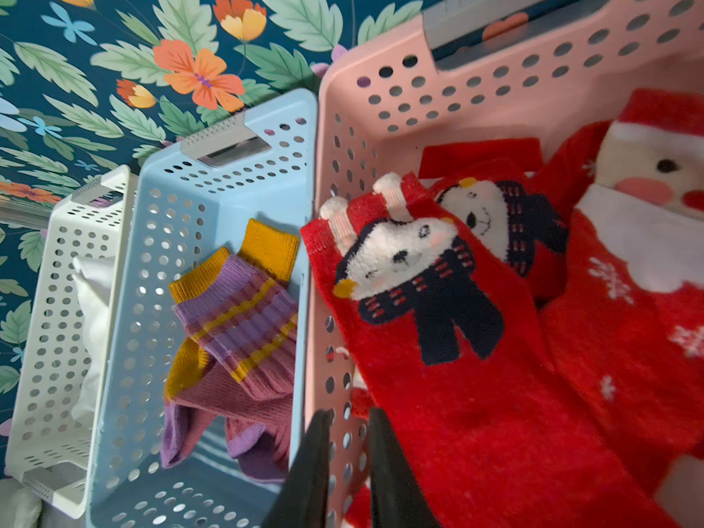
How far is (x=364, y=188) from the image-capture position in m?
0.212

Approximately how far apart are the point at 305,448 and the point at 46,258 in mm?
483

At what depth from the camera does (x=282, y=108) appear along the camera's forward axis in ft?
0.625

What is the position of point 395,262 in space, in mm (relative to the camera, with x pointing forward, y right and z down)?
(143, 21, -1)

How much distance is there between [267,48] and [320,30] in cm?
4.9

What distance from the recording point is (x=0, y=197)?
1.690 feet

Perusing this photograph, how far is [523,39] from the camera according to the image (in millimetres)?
159

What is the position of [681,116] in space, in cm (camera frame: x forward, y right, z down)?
(13.3, 14.3, -6.0)

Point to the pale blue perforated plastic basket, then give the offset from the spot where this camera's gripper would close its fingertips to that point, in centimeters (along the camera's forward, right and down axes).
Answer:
(220, 192), offset (21.8, -14.0, -12.2)

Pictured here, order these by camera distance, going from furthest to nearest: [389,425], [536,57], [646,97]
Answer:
[536,57] → [646,97] → [389,425]

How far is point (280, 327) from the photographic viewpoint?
0.227m

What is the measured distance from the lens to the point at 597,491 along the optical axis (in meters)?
0.120

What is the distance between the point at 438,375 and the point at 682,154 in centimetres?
14.2

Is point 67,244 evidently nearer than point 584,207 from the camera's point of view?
No

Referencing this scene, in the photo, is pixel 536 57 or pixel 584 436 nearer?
pixel 584 436

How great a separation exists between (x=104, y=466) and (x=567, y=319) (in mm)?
344

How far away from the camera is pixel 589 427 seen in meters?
0.121

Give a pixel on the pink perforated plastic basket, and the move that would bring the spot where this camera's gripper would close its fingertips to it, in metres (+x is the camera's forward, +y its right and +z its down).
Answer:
(476, 105), offset (0.103, 0.086, -0.148)

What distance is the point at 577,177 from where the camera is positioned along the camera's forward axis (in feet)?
0.559
